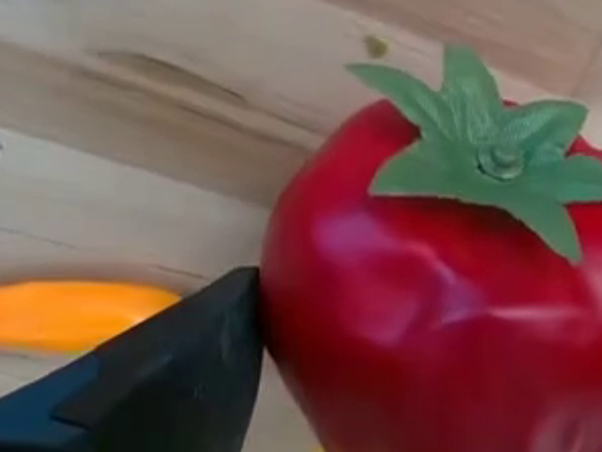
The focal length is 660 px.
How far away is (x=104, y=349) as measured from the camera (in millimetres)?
79

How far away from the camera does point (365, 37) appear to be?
124 mm

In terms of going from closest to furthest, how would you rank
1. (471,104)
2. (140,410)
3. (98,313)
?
(140,410)
(471,104)
(98,313)

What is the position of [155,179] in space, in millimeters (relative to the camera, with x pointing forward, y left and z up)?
(138, 28, 10)

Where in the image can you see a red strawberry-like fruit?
[471,325]

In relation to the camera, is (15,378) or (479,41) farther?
(15,378)

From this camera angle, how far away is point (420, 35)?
0.124m

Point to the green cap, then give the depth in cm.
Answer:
(487, 151), 9.1 cm

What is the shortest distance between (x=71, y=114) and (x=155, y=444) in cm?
7.8

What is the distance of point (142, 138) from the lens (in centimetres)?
13.3

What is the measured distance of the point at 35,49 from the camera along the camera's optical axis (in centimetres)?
12.5

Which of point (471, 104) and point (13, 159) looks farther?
point (13, 159)

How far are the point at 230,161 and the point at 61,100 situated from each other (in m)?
0.032

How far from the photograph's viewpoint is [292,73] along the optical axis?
12.7cm

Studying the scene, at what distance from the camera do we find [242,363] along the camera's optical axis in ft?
0.314

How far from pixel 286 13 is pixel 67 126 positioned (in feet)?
0.153

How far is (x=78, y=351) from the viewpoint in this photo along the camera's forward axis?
0.151 metres

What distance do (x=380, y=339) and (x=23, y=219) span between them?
0.086 m

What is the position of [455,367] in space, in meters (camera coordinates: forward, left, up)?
(0.085, -0.020, -0.018)
